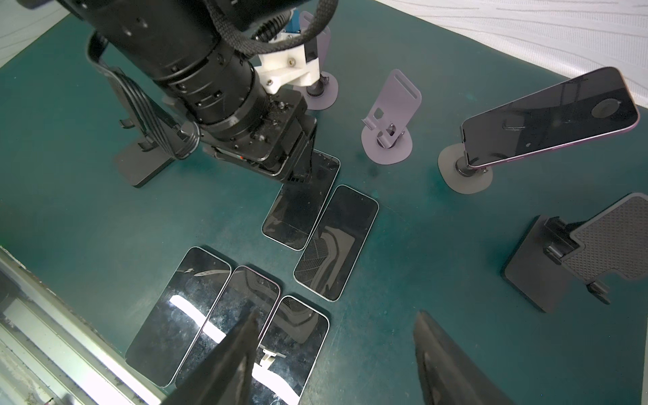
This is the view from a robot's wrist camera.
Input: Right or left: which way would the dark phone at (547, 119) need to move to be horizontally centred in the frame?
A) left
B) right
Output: A
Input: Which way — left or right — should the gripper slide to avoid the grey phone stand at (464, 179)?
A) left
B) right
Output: A
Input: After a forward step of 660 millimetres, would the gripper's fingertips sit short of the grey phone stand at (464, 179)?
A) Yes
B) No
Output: B
